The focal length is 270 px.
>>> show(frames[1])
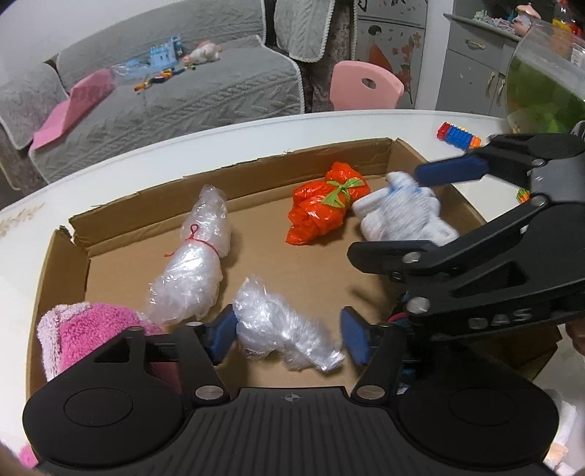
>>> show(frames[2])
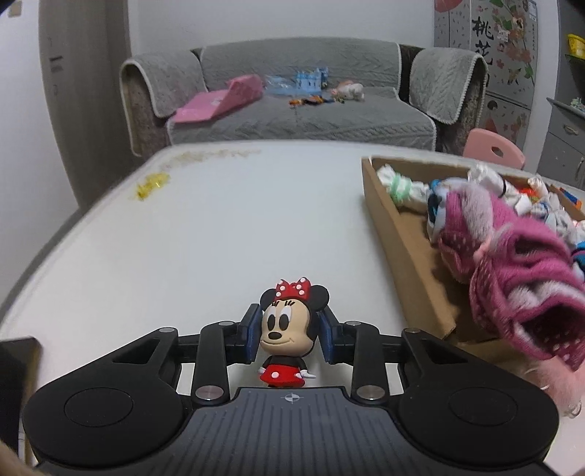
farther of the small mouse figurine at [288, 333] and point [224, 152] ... point [224, 152]
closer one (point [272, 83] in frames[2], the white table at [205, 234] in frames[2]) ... the white table at [205, 234] in frames[2]
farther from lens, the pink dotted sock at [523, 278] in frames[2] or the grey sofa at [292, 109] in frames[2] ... the grey sofa
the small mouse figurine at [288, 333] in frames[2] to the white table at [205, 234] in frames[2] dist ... 0.17 m
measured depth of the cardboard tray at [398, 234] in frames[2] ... 0.19 m
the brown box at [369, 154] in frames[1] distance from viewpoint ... 0.23 m
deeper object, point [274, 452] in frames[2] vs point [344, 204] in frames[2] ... point [344, 204] in frames[2]
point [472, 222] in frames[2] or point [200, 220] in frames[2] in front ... point [472, 222] in frames[2]
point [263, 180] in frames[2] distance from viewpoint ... 0.35 m
